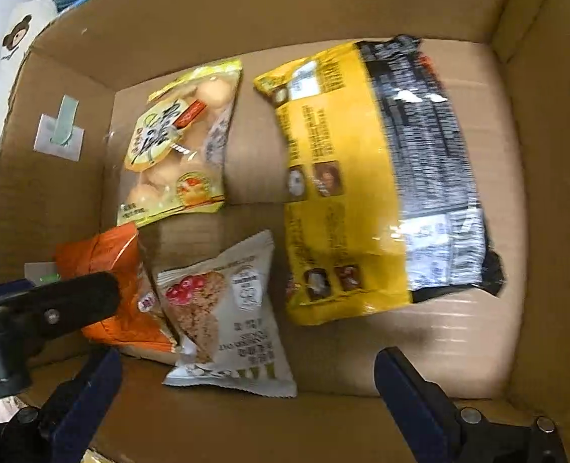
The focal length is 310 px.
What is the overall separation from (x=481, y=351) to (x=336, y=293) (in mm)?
101

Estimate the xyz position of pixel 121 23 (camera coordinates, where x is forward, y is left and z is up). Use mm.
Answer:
(151, 101, 143)

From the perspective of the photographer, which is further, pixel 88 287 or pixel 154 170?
pixel 154 170

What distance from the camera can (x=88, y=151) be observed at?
0.209 metres

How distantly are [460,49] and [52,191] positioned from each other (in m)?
0.307

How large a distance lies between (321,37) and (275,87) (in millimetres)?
60

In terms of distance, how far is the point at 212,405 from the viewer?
5.75 inches

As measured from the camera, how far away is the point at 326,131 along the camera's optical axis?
14.8 centimetres

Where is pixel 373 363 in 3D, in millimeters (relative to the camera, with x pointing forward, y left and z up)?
(166, -54, -76)

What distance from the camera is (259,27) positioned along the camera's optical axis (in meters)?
0.175

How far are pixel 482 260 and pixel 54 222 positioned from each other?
0.885ft

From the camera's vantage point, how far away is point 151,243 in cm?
20.9

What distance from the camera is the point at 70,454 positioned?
0.051 m

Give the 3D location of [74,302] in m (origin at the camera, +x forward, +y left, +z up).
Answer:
(0.083, 0.069, -0.022)

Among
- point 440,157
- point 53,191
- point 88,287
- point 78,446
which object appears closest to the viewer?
point 78,446

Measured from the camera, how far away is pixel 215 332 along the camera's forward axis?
0.159 m

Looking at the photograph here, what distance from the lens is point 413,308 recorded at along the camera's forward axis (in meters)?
0.163

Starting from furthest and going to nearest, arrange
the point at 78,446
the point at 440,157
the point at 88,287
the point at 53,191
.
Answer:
the point at 53,191, the point at 440,157, the point at 88,287, the point at 78,446

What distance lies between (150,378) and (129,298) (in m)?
0.056

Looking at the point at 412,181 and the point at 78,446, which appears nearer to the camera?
the point at 78,446

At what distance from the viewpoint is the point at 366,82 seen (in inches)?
5.67
